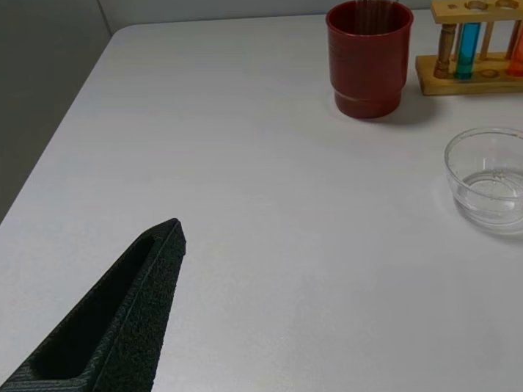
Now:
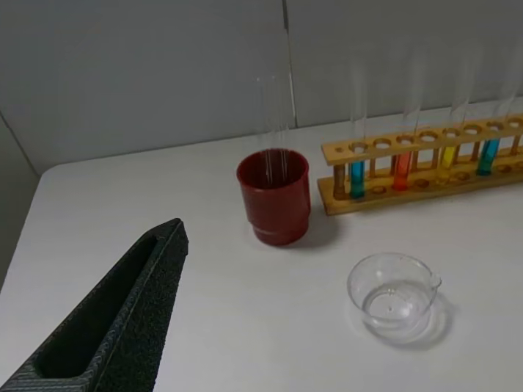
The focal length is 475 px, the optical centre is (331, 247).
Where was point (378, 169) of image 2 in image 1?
[492, 52]
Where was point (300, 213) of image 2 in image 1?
[394, 80]
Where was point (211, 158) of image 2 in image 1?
[297, 30]
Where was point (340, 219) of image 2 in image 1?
[439, 100]
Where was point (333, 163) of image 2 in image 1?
[443, 20]
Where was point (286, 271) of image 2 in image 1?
[368, 144]
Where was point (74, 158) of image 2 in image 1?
[152, 20]
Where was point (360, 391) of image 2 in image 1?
[444, 279]
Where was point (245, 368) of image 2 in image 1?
[307, 235]
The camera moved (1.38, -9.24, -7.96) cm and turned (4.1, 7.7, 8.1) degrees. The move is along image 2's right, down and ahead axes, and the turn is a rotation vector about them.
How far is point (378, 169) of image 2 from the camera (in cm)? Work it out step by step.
Match in image 1: (492, 52)
Lens distortion: small
Without the rotation = (492, 52) rotated by (-4.1, -7.7, -8.1) degrees = (396, 81)
Disparity in y = 81 − 169 = -88 px
Pixels from centre = 81 − 247 = -166 px
Depth = (focal length × move down − pixels from centre × move ahead) / disparity = (475 × (-9.24) − (-166) × (-7.96)) / (-88) = (-4389 − 1321.36) / (-88) = -5710.36 / (-88) = 64.9 cm
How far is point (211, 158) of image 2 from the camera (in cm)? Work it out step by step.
Match in image 1: (297, 30)
Lens distortion: small
Without the rotation = (297, 30) rotated by (-4.1, -7.7, -8.1) degrees = (206, 77)
Disparity in y = 77 − 158 = -81 px
Pixels from centre = 77 − 247 = -170 px
Depth = (focal length × move down − pixels from centre × move ahead) / disparity = (475 × (-9.24) − (-170) × (-7.96)) / (-81) = (-4389 − 1353.2) / (-81) = -5742.2 / (-81) = 70.9 cm
